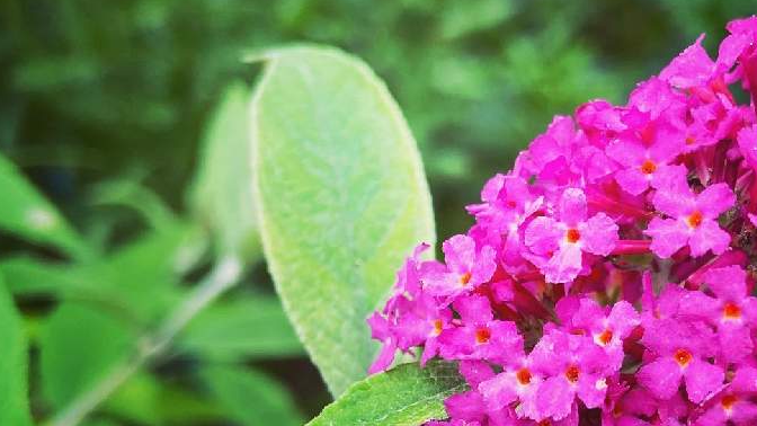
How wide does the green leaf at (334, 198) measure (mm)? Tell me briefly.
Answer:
The width of the green leaf at (334, 198) is 27 mm.
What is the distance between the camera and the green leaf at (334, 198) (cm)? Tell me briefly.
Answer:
The distance between the lens and the green leaf at (334, 198) is 26.9 cm.
